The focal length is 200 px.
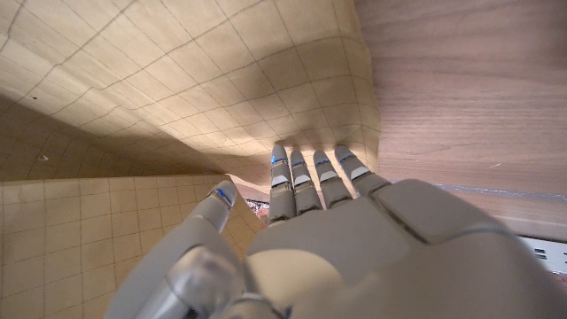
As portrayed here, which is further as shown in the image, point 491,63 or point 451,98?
point 451,98

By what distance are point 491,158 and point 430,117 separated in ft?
0.258

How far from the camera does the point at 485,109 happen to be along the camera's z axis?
0.381 ft

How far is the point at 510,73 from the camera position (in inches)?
3.74

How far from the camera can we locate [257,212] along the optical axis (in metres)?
0.559

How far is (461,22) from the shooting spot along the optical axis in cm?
8.1

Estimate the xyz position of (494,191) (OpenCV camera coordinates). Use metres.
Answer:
(0.229, 0.027, 0.209)

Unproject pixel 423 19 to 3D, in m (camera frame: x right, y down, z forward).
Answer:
(0.060, -0.056, 0.082)

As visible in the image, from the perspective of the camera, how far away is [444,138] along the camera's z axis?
14.7cm

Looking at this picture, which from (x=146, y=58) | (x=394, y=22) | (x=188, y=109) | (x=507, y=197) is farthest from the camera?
(x=507, y=197)

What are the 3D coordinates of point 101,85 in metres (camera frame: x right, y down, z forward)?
(-0.114, -0.047, 0.126)

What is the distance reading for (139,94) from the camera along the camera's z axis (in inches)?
5.19

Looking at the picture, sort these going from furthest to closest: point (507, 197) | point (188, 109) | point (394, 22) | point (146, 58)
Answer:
1. point (507, 197)
2. point (188, 109)
3. point (146, 58)
4. point (394, 22)

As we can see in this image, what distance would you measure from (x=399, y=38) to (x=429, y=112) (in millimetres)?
60

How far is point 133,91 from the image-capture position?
13.0cm

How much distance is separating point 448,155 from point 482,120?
4.8 cm

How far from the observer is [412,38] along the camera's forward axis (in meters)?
0.090

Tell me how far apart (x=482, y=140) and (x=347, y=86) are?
115mm

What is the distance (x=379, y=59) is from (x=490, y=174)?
0.558ft

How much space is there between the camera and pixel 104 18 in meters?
0.092

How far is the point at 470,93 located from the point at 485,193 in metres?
0.176

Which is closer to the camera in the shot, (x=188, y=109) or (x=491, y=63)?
(x=491, y=63)

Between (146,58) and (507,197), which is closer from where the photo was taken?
(146,58)
